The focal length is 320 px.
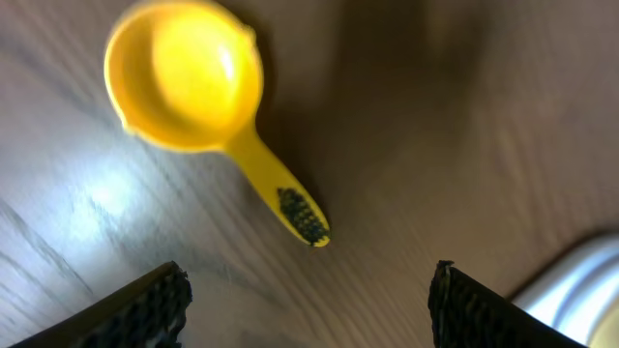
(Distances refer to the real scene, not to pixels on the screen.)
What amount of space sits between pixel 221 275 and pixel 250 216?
0.043 m

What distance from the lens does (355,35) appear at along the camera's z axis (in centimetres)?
19.0

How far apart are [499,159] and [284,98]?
0.168 m

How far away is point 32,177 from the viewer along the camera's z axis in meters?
0.161

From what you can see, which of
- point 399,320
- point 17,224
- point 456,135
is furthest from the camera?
point 399,320

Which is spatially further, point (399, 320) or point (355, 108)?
point (399, 320)

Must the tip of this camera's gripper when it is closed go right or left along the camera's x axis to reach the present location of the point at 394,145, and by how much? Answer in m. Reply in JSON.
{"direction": "right", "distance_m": 0.056}

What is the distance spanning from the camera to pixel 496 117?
0.745 ft

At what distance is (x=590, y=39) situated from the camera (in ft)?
0.771

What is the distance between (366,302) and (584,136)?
222 mm

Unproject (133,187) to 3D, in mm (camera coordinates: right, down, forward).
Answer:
(-100, 7, 175)

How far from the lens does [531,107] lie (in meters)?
0.233

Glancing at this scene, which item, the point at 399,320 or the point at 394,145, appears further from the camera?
the point at 399,320

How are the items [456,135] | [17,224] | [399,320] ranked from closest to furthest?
1. [17,224]
2. [456,135]
3. [399,320]

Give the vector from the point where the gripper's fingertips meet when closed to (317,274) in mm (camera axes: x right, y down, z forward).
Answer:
(5, 35, 120)

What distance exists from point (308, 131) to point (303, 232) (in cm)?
6.3

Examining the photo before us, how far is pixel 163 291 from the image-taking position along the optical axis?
85mm

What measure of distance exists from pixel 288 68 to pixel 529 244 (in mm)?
242

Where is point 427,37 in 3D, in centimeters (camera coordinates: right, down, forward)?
(7.4, -8.9, 20.2)

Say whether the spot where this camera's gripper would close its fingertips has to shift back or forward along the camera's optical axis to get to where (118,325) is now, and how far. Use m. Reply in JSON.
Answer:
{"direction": "back", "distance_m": 0.030}

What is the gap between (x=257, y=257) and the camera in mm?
202

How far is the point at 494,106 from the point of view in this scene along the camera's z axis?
0.739ft

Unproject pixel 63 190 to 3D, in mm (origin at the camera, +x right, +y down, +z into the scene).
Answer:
(-133, 9, 166)

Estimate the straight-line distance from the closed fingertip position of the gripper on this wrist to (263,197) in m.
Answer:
0.100

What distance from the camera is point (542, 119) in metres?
0.238

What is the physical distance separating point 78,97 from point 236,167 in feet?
0.287

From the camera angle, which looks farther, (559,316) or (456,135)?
(559,316)
